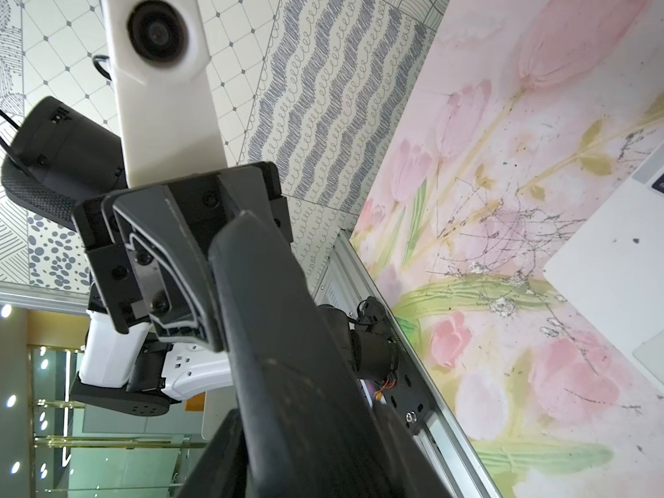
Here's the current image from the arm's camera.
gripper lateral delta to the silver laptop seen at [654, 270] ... Right 239 mm
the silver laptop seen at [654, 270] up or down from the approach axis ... Down
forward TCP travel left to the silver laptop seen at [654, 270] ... 126 mm
